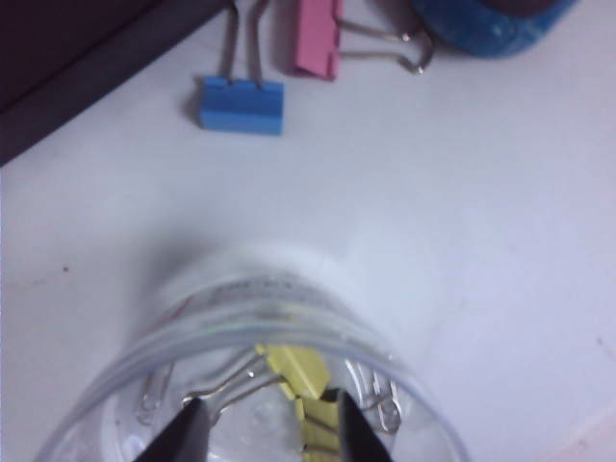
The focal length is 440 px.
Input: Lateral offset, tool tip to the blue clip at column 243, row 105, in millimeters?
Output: 14 millimeters to the left or so.
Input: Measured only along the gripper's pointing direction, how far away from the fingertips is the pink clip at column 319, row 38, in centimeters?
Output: Around 8.8 centimeters to go.
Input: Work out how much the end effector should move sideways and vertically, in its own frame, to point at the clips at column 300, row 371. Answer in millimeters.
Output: The gripper should go 4 millimeters to the right and 32 millimeters down.
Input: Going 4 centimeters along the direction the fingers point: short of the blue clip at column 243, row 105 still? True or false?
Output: true
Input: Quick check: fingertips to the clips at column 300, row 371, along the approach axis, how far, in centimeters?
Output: 4.1 centimeters in the pointing direction.
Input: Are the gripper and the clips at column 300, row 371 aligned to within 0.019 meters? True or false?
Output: false
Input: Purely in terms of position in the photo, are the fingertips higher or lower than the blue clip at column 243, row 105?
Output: In the photo, the fingertips appear lower than the blue clip at column 243, row 105.
